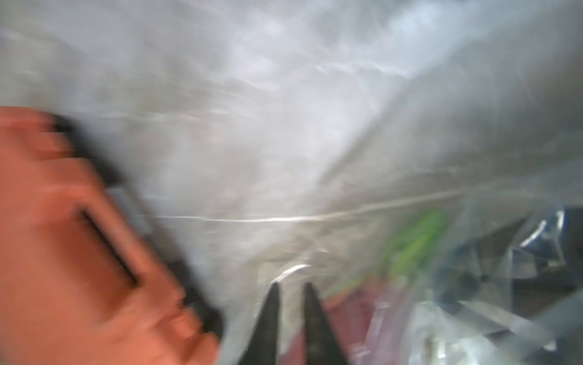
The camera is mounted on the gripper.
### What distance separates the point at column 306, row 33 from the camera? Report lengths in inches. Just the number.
6.3

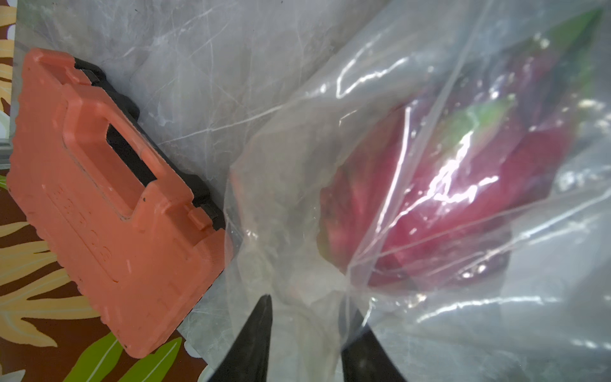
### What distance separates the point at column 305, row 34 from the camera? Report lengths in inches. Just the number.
6.6

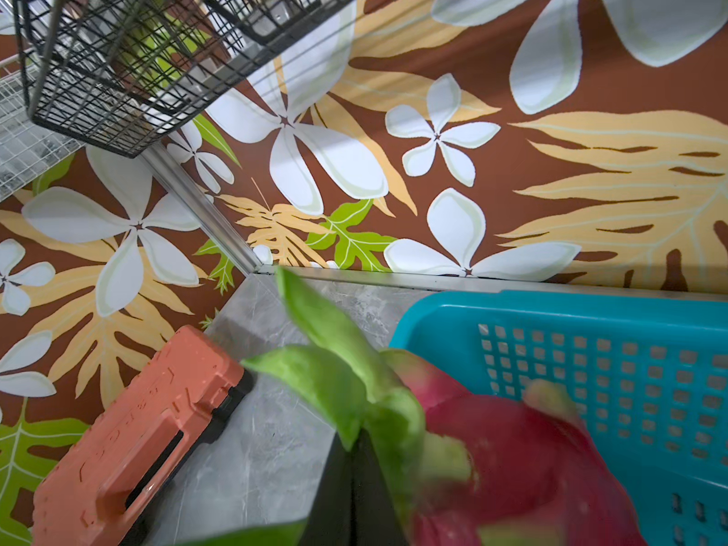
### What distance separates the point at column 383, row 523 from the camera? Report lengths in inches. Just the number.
2.4

